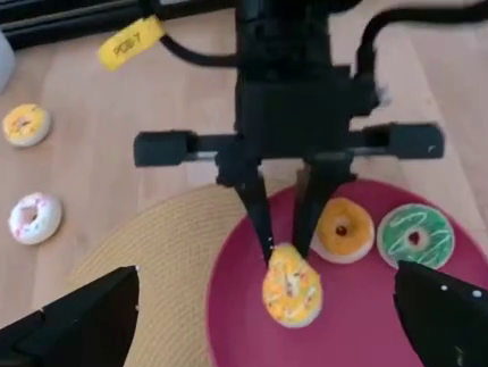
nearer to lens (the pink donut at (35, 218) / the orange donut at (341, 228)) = orange donut
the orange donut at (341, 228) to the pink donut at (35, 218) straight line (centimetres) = 26.5
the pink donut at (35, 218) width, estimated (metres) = 0.047
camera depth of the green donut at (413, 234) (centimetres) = 26.2
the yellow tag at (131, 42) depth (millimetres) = 208
